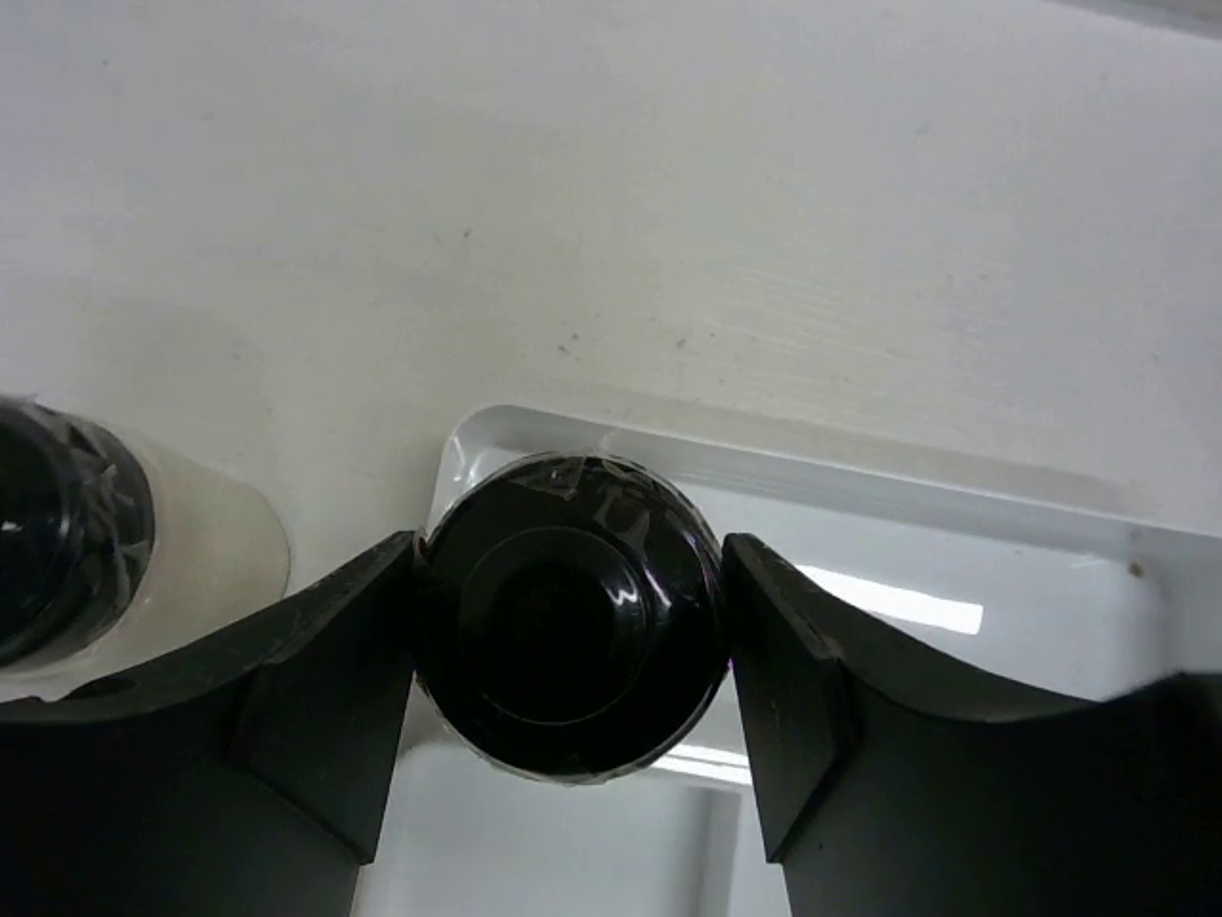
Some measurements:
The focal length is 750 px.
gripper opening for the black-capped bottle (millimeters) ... 50
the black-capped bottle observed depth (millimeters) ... 112
